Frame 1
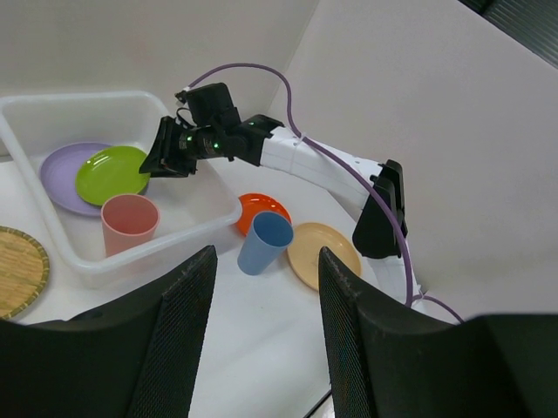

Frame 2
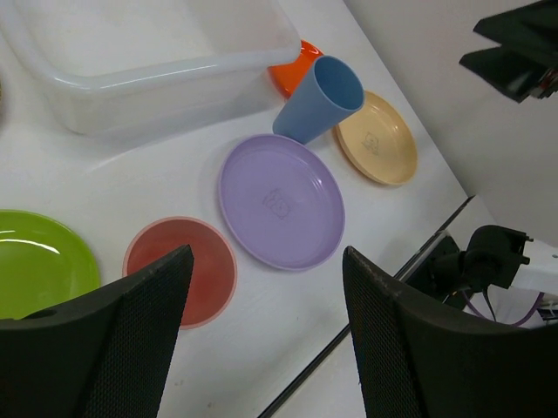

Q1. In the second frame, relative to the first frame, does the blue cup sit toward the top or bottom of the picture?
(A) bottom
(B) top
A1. (B)

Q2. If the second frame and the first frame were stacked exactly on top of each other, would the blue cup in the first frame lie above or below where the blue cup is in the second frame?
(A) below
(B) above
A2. (A)

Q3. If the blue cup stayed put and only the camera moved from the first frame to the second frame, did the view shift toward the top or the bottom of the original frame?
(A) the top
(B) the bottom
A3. (B)

